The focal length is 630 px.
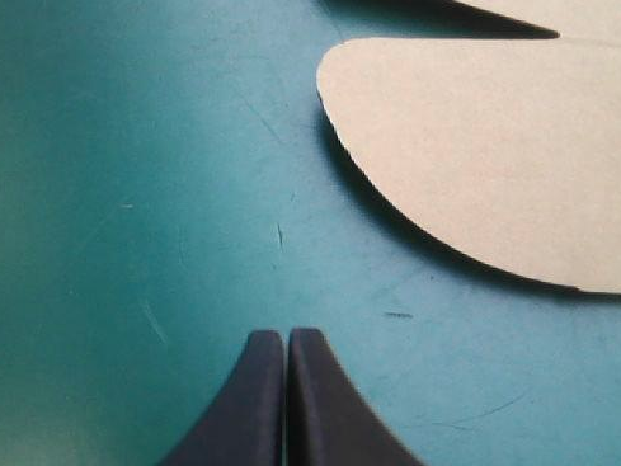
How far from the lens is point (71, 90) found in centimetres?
25.5

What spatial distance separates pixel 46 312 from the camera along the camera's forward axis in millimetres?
223

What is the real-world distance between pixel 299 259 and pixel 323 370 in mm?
136

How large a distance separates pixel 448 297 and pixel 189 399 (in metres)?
0.10

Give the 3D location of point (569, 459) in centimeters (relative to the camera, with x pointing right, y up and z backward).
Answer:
(8.4, -7.4, -21.4)

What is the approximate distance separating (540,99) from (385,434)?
8.20 inches

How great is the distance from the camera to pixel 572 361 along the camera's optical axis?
0.738 feet

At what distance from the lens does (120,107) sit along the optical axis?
0.832ft

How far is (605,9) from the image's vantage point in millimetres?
272

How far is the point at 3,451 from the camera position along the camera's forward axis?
0.21 m

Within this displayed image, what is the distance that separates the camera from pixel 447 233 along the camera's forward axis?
0.24 m

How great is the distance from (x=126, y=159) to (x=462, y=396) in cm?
15.3

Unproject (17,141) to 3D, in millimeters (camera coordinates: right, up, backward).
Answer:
(-117, 37, -247)

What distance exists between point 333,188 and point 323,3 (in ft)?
0.29

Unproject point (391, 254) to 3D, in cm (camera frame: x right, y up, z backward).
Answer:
(3.0, -0.8, -23.6)

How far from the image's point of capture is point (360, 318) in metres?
0.23

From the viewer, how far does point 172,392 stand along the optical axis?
215mm

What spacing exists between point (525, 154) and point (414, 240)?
0.186 feet
